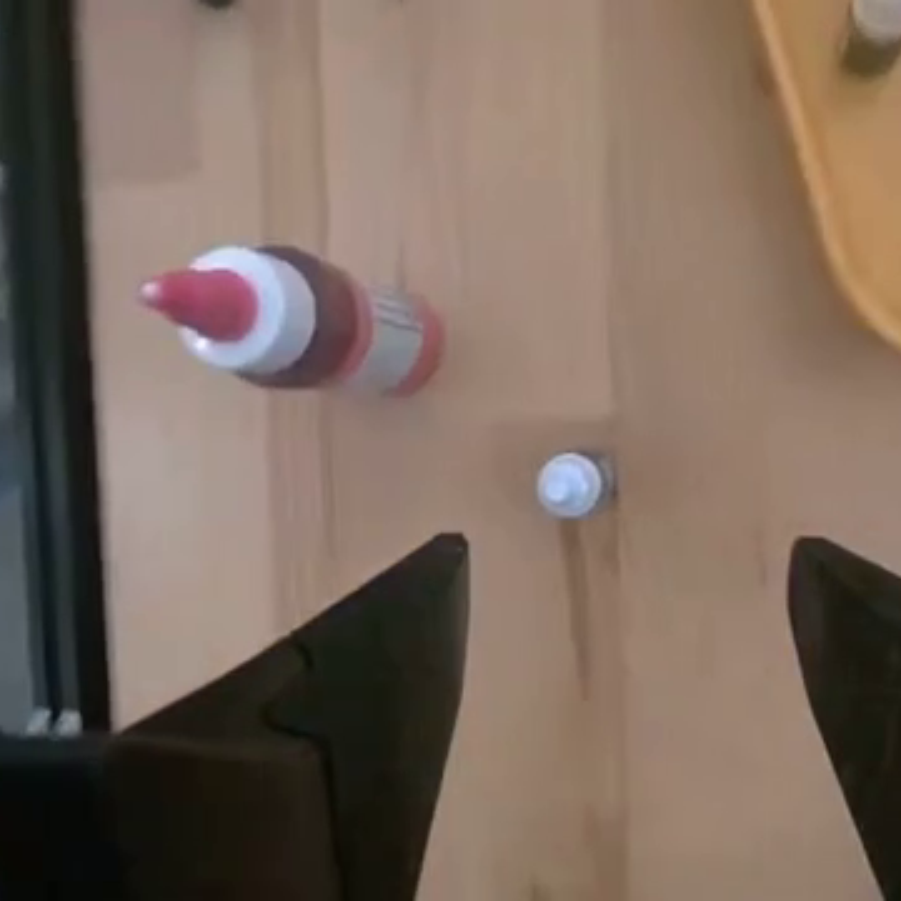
**If the tiny white-capped bottle near (574, 484) were moved to the other side of the red-tipped bottle near (304, 319), which way would it travel in the picture, left or right?**
Left.

**Which way should I slide the crop box to centre the red-tipped bottle near (304, 319), left or right?**
Left.

